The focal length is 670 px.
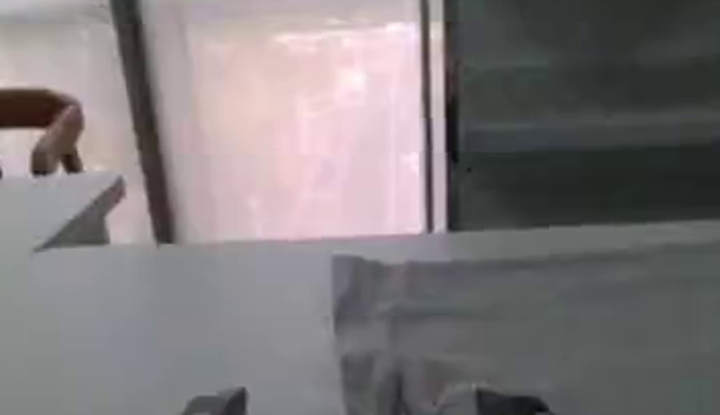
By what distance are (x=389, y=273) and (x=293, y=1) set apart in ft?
4.067

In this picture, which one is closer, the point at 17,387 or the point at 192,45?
the point at 17,387

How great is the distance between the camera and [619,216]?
1418 mm

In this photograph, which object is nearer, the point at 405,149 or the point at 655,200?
the point at 655,200

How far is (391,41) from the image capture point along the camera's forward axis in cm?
155.1

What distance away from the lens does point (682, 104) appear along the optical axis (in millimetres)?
1050

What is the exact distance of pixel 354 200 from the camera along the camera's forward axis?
5.554 feet

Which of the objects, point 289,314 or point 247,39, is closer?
point 289,314

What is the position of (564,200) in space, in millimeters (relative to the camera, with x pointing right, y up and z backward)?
(419, 13, -1413)

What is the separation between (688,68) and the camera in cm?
126.9

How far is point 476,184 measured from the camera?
1.414 metres

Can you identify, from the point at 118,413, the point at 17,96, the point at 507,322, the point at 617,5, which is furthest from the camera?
the point at 17,96

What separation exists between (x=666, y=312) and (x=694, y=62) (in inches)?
42.90

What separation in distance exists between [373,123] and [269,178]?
0.300 metres

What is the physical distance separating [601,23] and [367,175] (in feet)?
2.054

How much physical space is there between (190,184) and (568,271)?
1431 mm

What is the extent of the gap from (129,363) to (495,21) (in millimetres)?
1139

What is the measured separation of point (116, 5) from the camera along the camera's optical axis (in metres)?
1.571

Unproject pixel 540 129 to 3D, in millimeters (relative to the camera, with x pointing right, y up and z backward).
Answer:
(259, 112, -997)

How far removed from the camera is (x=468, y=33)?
1338 millimetres

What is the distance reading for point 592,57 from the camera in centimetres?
134.1

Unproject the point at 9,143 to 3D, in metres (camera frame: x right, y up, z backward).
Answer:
(-0.914, 0.166, -1.701)

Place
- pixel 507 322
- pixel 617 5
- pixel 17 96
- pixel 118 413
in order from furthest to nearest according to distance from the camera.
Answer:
1. pixel 17 96
2. pixel 617 5
3. pixel 507 322
4. pixel 118 413
